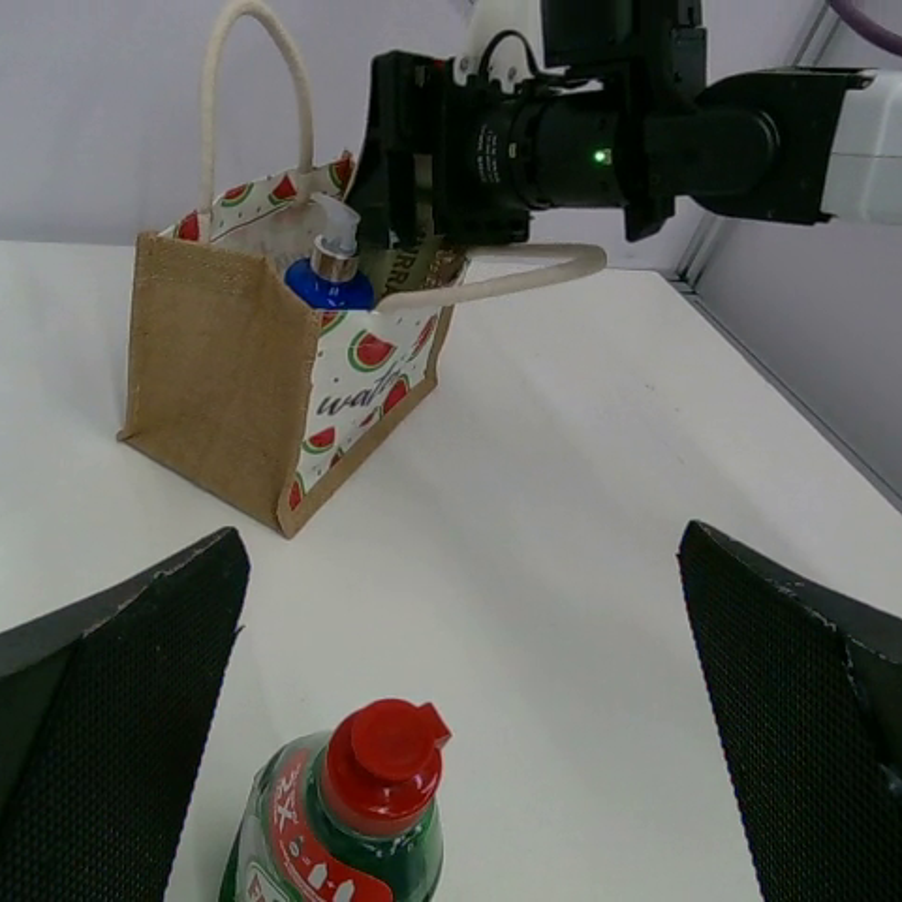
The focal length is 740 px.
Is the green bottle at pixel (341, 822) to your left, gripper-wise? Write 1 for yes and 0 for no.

1

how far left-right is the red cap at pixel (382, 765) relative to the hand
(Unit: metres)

Left: 0.019 metres.

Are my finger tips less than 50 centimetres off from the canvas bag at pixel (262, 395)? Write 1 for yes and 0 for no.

1

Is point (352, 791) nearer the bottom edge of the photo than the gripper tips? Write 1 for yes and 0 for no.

1.

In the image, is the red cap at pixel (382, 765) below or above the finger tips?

Below.

